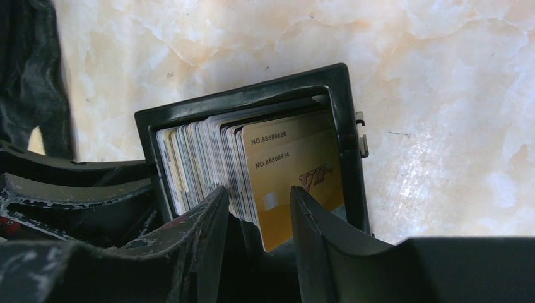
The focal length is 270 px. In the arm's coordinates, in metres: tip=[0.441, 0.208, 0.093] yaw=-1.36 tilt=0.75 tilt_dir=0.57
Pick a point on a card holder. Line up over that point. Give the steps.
Card holder: at (322, 84)
Going straight down, the gripper lands at: (260, 190)
Error right in the image ≈ 0.032 m
Error up in the image ≈ 0.055 m
Image right, in the arm's axes = (cos(yaw), sin(yaw)) = (cos(-1.36), sin(-1.36)) = (0.209, -0.978)
Image up, in the arm's axes = (-sin(yaw), cos(yaw)) = (0.978, 0.209)
Move = error right × image right + error up × image up = 0.032 × (0.209, -0.978) + 0.055 × (0.978, 0.209) = (0.060, -0.020) m
Goal = tip + move = (0.441, 0.208) + (0.060, -0.020) = (0.501, 0.188) m
Distance to move = √(0.060² + (-0.020)²) = 0.063 m
Lined up before moving (within 0.02 m)? 0.063 ≥ 0.02, so no
